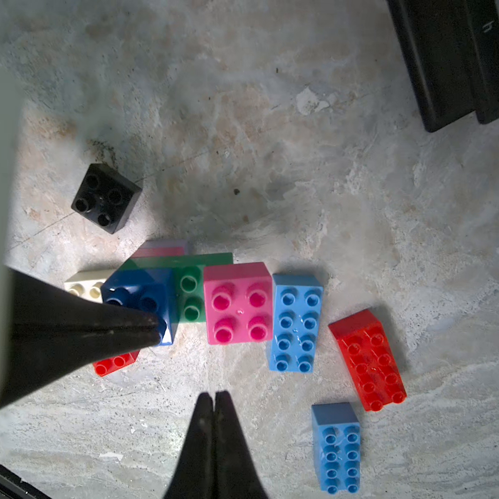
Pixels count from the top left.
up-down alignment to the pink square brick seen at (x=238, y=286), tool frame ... up 17 mm
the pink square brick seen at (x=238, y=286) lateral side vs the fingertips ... right
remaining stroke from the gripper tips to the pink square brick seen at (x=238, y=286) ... 42 mm
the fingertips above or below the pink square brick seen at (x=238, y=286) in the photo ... below
